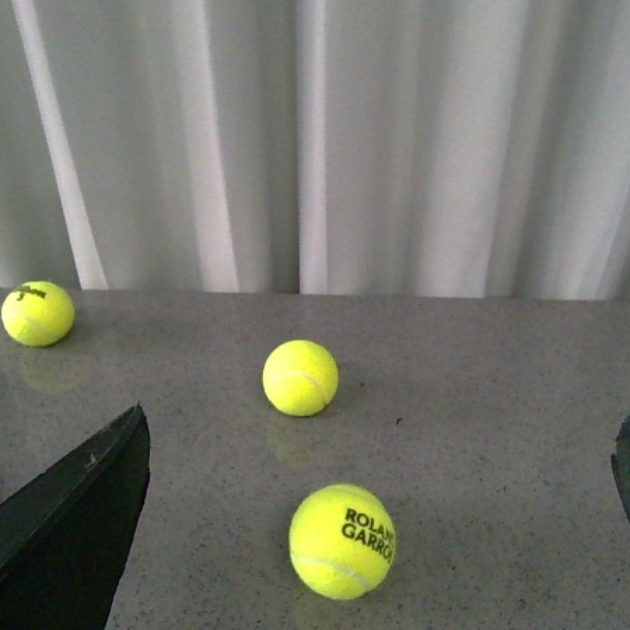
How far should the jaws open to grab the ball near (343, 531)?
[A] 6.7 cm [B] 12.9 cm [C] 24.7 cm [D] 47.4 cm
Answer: [A]
